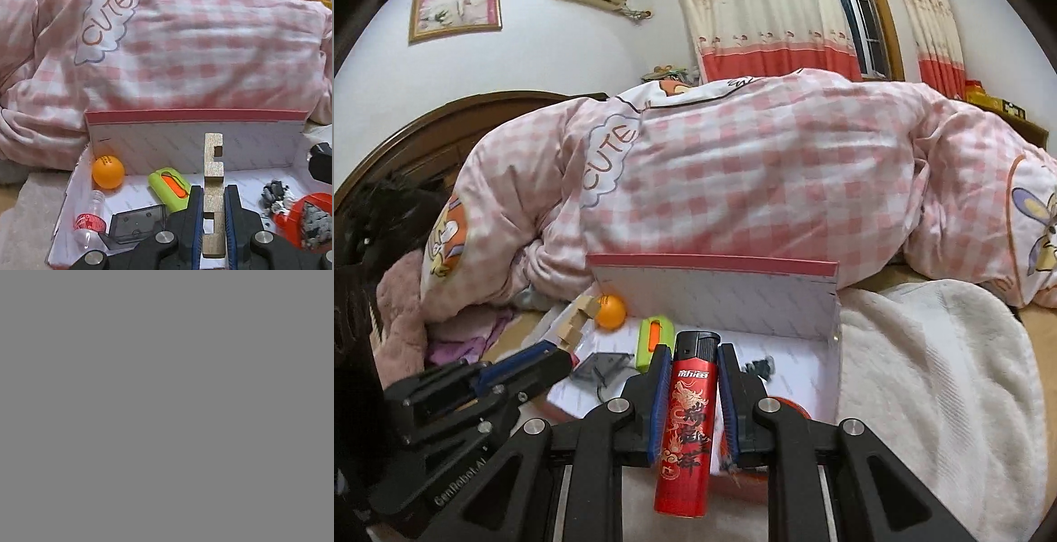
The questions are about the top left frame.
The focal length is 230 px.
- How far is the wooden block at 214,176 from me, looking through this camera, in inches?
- The wooden block at 214,176 sits about 4.9 in away.
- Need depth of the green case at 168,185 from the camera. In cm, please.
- 25.7 cm from the camera.
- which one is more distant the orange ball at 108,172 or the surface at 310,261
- The orange ball at 108,172, it's more distant.
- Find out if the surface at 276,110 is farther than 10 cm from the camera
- Yes
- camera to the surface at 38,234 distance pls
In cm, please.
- Roughly 21.3 cm.
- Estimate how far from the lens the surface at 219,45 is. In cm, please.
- It's roughly 26.2 cm from the lens.
